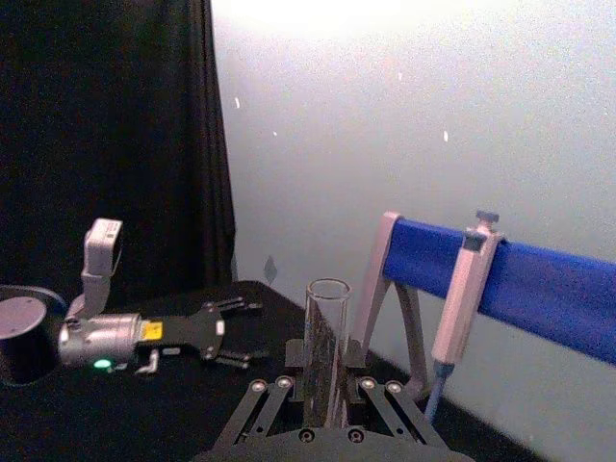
Question: Looking at this photo, what's the depth of the point at (345, 189), in mm? Just the number.
Answer: 662

Question: Between the point at (320, 200) and the point at (128, 52), which is at greater depth?
Answer: point at (128, 52)

Question: Estimate depth: the point at (529, 124). [mm] Just the number.
Answer: 396

